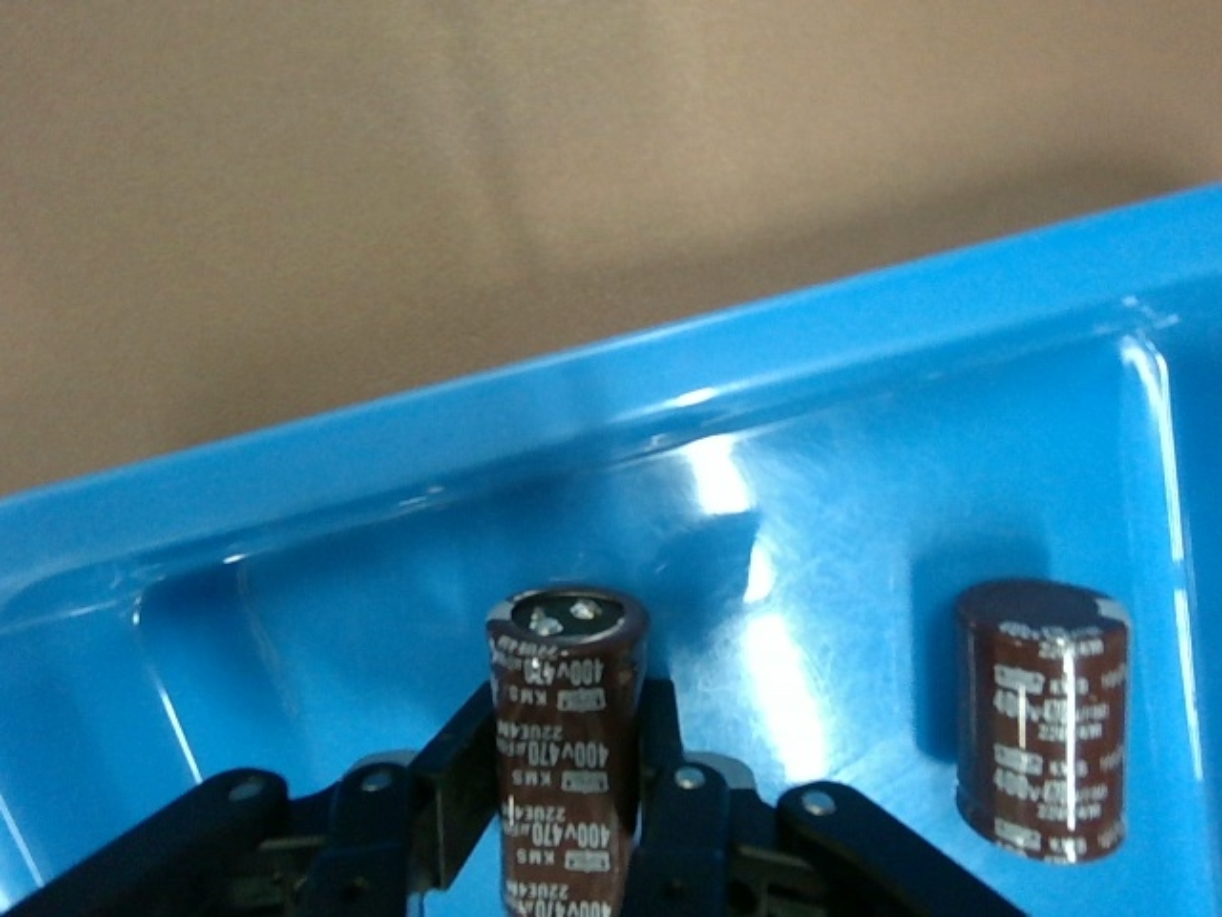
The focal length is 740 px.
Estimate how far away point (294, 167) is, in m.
0.134
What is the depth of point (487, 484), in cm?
14.5
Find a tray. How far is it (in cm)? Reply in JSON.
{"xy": [382, 478], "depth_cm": 11.4}
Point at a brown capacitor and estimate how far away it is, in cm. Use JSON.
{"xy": [566, 736], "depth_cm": 12.5}
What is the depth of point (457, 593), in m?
0.149
